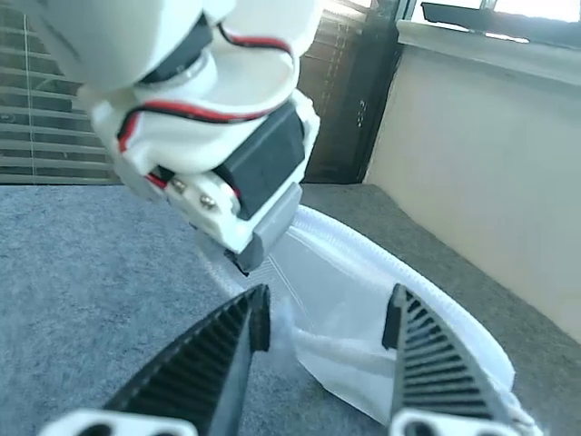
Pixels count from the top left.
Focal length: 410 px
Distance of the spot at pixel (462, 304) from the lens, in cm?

46.3 centimetres

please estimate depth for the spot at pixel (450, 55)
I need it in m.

0.569 metres

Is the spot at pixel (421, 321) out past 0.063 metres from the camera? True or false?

True

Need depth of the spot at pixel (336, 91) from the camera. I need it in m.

0.677 metres

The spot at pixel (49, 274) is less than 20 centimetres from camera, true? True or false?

False

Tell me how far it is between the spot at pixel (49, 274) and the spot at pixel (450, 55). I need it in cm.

54.9 centimetres

